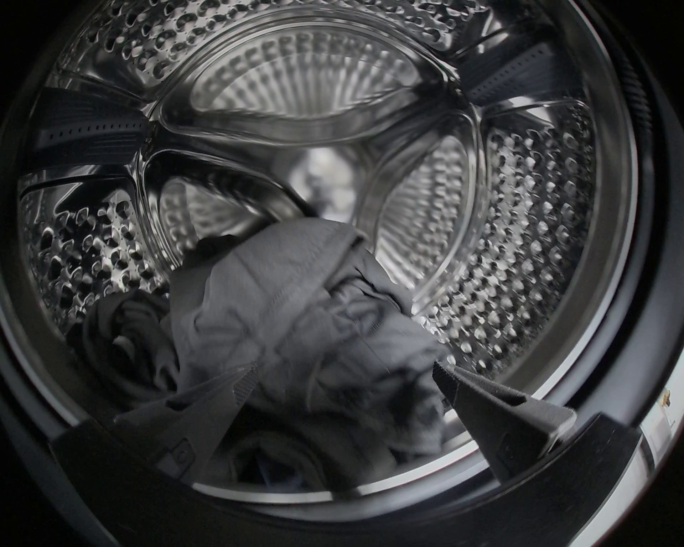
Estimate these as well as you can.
(1) The surface at (271, 144): less than 40 cm from camera? True or false?
Solution: True.
(2) is the surface at (286, 139) more distant from the lens than the surface at (394, 197)
True or false?
Solution: False.
(3) distance camera the surface at (262, 161)
Solution: Approximately 16.3 cm.
(4) How far is the surface at (359, 174) from where the picture was taken?
Solution: Maybe 17.1 cm.
(5) The surface at (379, 115) — depth?
Solution: 15.6 cm from the camera.
